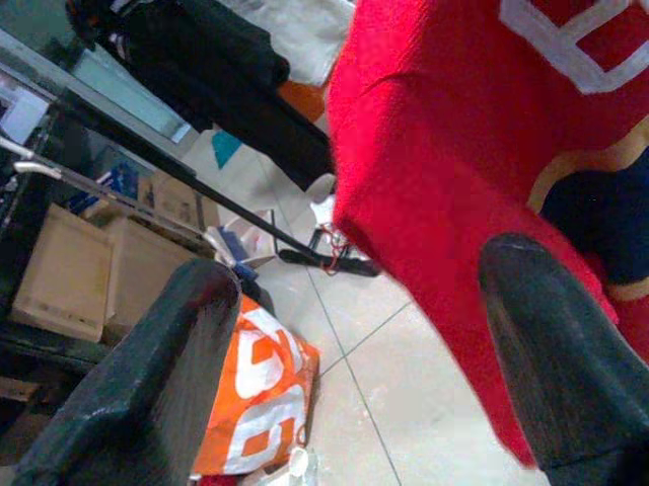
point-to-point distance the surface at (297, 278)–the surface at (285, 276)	6cm
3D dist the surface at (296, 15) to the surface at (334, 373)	81cm
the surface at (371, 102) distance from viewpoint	12cm
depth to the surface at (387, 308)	98cm
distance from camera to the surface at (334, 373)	100cm
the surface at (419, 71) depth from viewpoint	13cm
